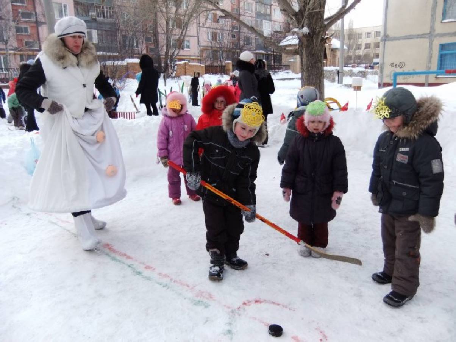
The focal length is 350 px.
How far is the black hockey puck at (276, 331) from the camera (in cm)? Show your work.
Edge pixels: (267, 330), (283, 330)
Actual size ~ 10.1 cm
Size in the image = 283 - 267 = 16 px
Depth = focal length * actual size / size in the image = 350 * 10.1 / 16 = 220.9 cm
